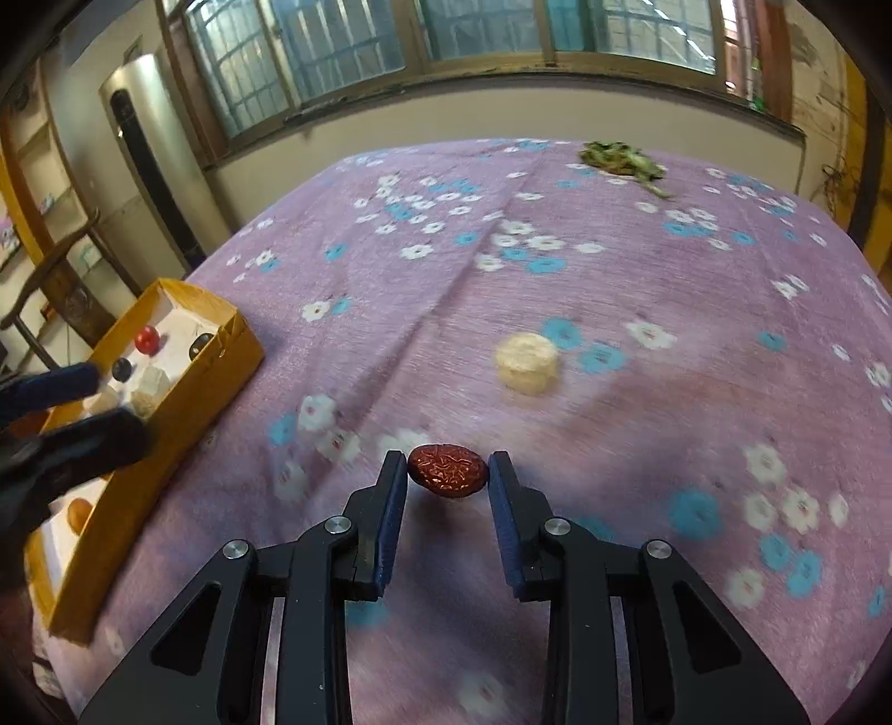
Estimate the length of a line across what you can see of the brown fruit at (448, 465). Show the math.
Real size ≈ 1.9 cm
Edges: (448, 444), (448, 497)
Apparent size = 497 - 444 = 53 px
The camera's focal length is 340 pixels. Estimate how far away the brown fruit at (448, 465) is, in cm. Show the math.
Distance = focal length × real size / apparent size = 340 × 1.9 / 53 = 12.2 cm
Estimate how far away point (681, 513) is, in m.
0.103
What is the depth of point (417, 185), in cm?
36.2
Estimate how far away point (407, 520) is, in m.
0.128
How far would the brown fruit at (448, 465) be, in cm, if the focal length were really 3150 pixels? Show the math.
Distance = focal length × real size / apparent size = 3150 × 1.9 / 53 = 112.9 cm
